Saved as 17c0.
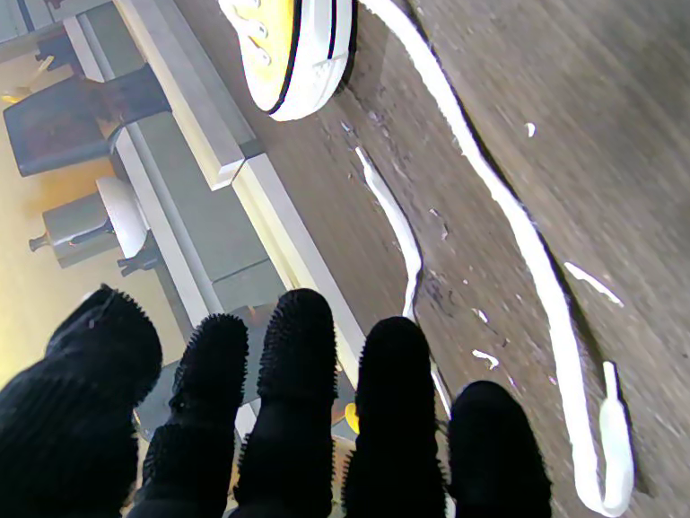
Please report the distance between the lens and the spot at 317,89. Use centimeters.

28.6 cm

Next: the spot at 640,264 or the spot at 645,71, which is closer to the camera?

The spot at 645,71

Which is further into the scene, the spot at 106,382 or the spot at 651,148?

The spot at 651,148

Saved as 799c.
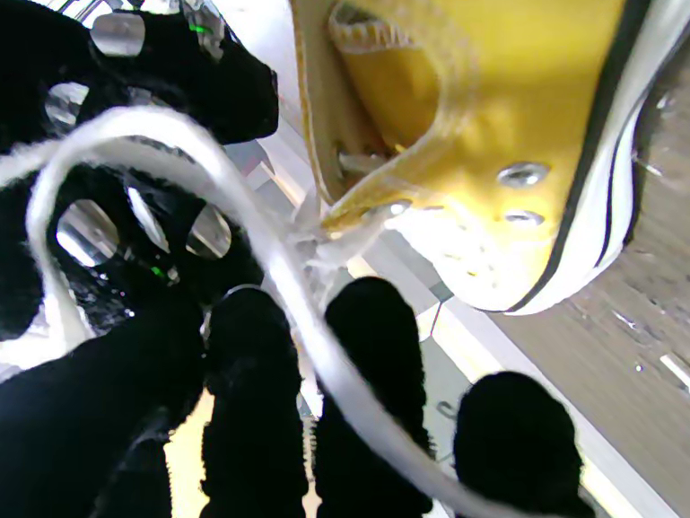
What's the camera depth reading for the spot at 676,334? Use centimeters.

20.4 cm

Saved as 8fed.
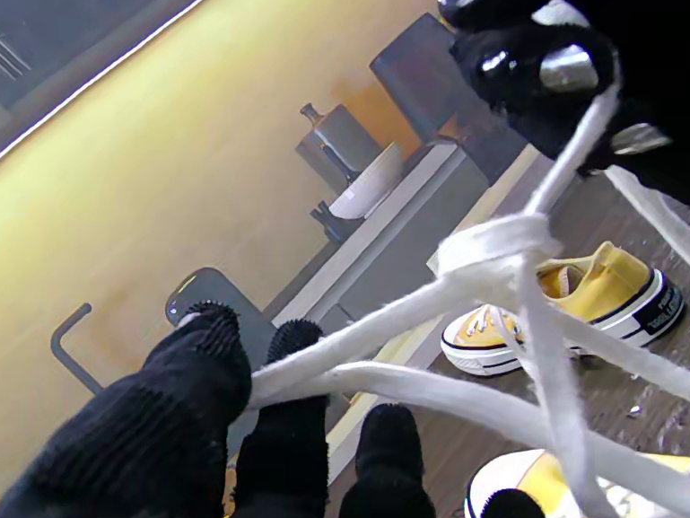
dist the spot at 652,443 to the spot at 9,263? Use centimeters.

54.5 cm

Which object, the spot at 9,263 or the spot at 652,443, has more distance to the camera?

The spot at 9,263

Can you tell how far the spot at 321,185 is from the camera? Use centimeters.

63.6 cm

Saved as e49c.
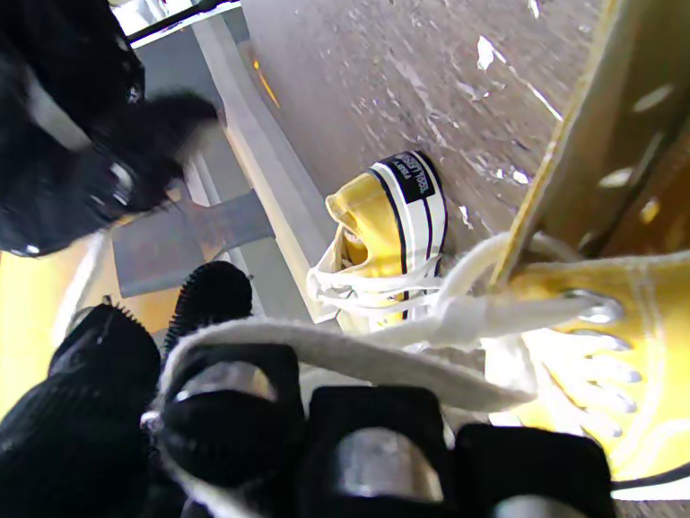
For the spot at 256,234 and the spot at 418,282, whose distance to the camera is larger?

The spot at 256,234

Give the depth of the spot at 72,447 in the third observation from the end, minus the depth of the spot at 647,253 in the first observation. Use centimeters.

-9.5 cm

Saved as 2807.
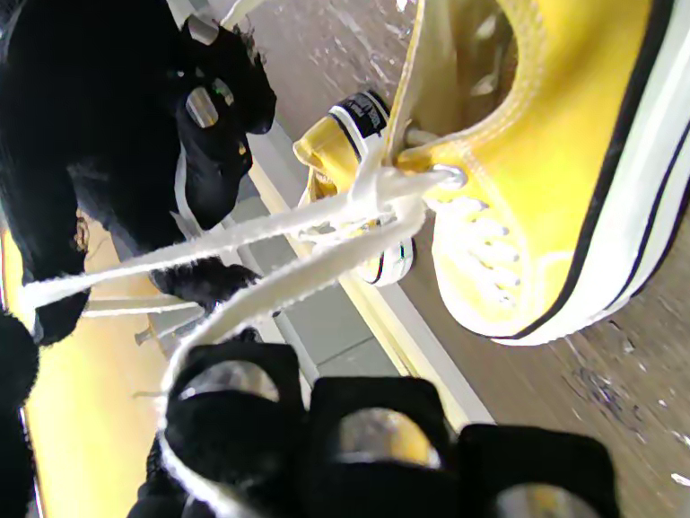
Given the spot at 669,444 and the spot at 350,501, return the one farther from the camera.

The spot at 669,444

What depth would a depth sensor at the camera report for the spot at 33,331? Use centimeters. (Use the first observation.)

47.3 cm

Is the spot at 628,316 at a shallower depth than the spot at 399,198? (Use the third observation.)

Yep

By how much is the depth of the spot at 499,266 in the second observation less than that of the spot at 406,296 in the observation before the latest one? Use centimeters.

18.3 cm

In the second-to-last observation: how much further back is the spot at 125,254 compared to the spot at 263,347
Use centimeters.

61.2 cm

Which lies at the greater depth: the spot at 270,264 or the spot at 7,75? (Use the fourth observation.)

The spot at 270,264

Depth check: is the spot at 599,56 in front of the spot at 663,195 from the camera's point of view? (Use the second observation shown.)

Yep

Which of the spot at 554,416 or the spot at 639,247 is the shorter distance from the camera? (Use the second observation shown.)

The spot at 554,416

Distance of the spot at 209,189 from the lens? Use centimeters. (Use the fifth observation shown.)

19.3 cm

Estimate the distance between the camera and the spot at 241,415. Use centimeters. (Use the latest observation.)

6.7 cm

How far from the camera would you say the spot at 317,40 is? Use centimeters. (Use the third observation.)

68.0 cm

